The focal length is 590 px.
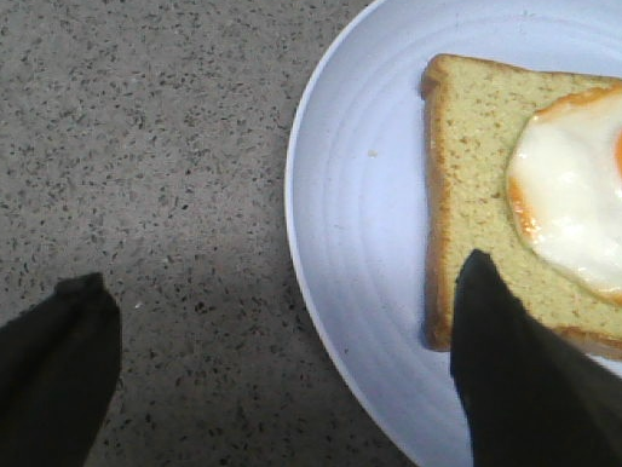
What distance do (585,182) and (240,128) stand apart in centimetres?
13.3

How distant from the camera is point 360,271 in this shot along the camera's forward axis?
222 mm

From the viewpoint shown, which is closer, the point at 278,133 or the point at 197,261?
the point at 197,261

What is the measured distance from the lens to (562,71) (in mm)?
241

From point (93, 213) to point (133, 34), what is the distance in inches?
3.30

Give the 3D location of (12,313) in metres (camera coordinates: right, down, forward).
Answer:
(-0.104, 0.028, 0.210)

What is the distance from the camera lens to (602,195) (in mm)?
211

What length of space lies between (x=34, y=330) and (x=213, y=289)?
0.136m

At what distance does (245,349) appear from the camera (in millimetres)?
215

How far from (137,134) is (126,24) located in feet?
0.181

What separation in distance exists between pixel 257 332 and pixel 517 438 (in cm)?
13.5

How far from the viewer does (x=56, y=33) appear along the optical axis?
249 millimetres

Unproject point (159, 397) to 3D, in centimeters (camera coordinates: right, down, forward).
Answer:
(-5.2, 5.5, 20.6)

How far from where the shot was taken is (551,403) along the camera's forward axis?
3.32 inches

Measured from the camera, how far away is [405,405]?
0.648ft

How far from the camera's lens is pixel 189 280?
220mm

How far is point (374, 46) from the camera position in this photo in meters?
0.239

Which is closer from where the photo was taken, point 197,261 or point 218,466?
point 218,466

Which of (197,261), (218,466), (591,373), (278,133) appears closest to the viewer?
(591,373)

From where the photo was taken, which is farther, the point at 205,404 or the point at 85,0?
the point at 85,0

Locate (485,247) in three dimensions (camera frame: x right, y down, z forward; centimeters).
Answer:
(6.2, 0.5, 21.2)

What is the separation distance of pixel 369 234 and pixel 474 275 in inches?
4.79

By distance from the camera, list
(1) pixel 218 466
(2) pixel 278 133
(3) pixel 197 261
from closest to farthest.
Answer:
1. (1) pixel 218 466
2. (3) pixel 197 261
3. (2) pixel 278 133
